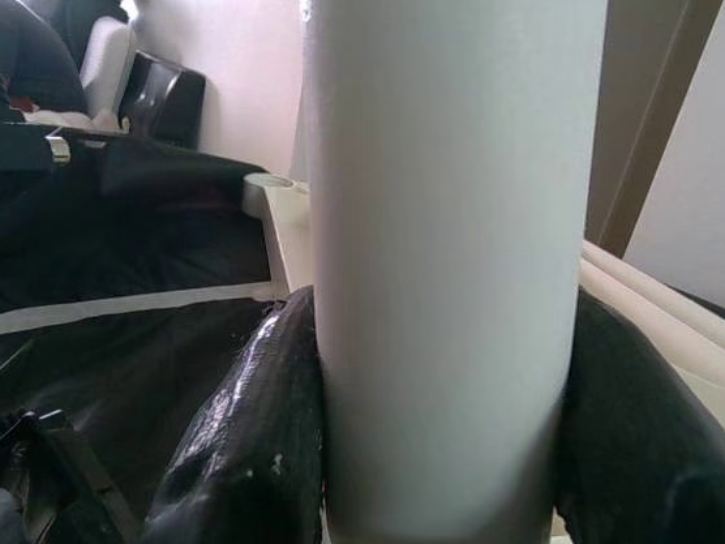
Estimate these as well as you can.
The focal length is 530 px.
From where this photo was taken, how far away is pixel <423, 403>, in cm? 6.3 centimetres, roughly.
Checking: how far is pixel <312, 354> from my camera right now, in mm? That's 73 millimetres.
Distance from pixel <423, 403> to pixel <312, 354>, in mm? About 18 millimetres, straight-line.
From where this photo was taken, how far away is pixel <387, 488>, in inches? 2.7 inches or so.
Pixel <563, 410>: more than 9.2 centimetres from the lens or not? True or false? False
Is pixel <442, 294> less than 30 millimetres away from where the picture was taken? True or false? False
